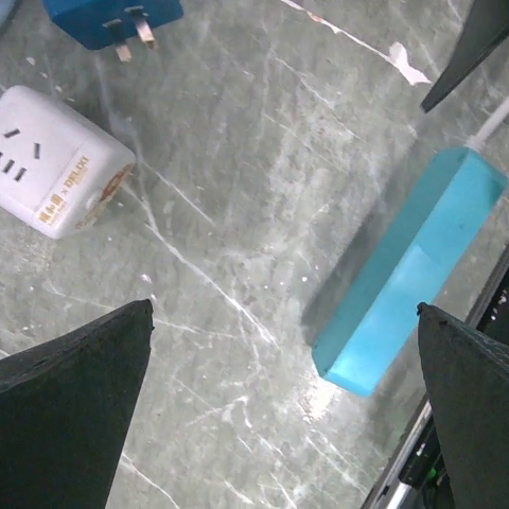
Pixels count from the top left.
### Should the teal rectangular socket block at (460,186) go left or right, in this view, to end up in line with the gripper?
left

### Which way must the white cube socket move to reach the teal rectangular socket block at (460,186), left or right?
right

